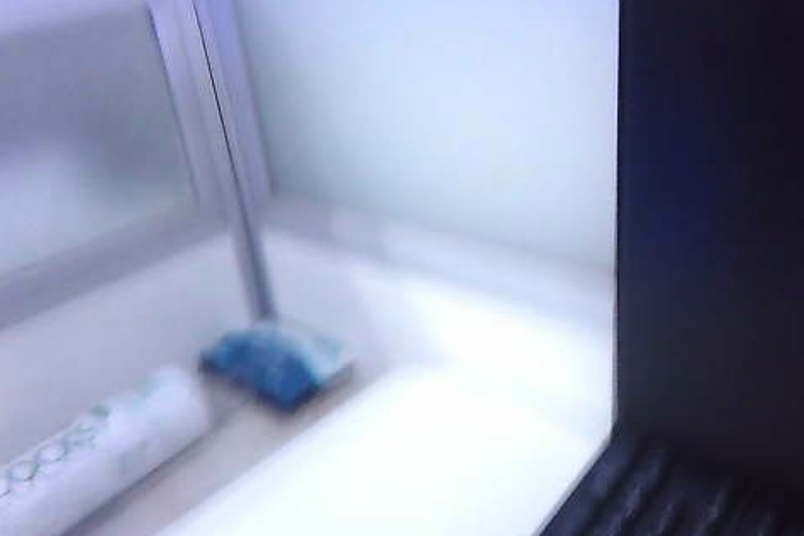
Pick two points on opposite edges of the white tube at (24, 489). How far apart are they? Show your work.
Physical size ≈ 6.3 cm
Opposite edges: (7, 464), (57, 535)
Size in pixels = √((57 − 7)² + (535 − 464)²) = 87 px
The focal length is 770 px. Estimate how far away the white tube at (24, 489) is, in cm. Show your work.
Depth = focal length × physical size ÷ size in pixels = 770 × 6.3 ÷ 87 = 55.8 cm
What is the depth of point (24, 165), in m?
0.62
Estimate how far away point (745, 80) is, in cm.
31.1
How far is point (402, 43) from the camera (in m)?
0.56
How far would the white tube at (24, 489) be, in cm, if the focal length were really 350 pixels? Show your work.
Depth = focal length × physical size ÷ size in pixels = 350 × 6.3 ÷ 87 = 25.3 cm
